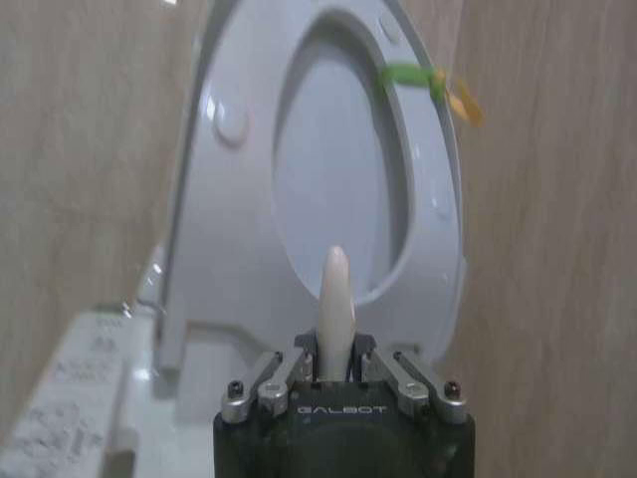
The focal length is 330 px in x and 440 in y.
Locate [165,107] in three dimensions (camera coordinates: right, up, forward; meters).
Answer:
(-0.277, 0.182, 0.582)

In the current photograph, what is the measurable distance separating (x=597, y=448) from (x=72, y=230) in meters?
0.899

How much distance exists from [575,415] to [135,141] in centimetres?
85.1

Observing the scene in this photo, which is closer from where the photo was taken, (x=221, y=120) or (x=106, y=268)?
(x=221, y=120)

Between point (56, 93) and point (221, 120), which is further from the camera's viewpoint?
point (56, 93)

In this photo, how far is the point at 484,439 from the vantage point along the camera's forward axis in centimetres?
70.2

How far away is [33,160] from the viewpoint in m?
0.491

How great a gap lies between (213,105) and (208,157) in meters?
0.046

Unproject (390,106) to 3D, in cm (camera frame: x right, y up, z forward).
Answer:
(10.4, 15.0, 47.7)

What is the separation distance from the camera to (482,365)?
0.735 m

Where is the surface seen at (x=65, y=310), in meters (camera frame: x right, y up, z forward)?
(-0.400, -0.080, 0.509)

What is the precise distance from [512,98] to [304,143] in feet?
1.955

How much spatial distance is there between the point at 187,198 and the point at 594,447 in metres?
0.695

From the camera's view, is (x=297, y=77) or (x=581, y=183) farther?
(x=581, y=183)

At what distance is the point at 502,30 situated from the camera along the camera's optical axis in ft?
2.666

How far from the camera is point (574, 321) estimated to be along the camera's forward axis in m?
0.589

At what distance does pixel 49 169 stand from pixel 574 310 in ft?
2.984

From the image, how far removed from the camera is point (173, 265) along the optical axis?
0.279 m

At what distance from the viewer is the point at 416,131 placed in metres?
0.463

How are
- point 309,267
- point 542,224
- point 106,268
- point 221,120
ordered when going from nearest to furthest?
point 221,120
point 309,267
point 106,268
point 542,224

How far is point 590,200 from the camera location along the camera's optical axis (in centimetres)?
59.3

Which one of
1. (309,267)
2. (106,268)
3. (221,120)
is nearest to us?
(221,120)

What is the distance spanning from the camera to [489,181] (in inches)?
30.98
